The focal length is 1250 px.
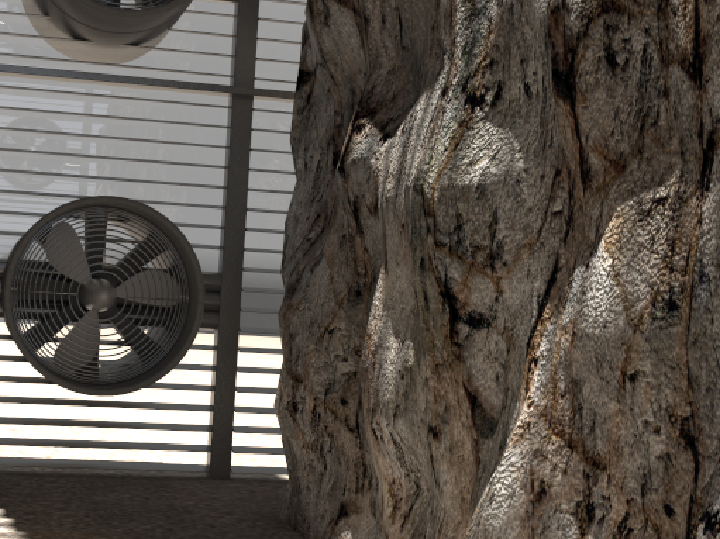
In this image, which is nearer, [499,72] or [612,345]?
[612,345]

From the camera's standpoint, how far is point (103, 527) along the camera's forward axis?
8742 millimetres

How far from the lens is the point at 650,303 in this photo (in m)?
4.67

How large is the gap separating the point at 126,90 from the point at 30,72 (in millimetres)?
925

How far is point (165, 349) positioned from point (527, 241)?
5.49 m

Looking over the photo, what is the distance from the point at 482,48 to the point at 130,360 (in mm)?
5031

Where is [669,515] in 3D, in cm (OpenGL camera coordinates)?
(111, -89, -462)

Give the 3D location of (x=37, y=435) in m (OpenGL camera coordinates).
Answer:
(-2.92, -1.51, -11.08)

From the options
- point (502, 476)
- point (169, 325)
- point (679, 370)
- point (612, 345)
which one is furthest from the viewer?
point (169, 325)

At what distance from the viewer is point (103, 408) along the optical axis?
36.9 ft

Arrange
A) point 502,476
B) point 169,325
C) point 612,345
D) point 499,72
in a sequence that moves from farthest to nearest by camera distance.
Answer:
point 169,325 > point 499,72 > point 502,476 > point 612,345

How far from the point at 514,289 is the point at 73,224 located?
525 cm

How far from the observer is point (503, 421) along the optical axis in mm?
5878

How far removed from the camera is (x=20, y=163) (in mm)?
11053

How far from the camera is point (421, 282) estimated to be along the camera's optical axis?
21.3ft

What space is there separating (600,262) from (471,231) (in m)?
1.12

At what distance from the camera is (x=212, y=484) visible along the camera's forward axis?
36.3 ft

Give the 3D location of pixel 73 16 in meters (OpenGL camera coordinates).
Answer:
(-2.40, 2.13, -10.33)

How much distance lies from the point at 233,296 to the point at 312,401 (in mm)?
3069

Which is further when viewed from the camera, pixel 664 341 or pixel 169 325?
pixel 169 325

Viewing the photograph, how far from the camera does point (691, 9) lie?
4.50 meters

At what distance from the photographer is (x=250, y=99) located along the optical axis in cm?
1155
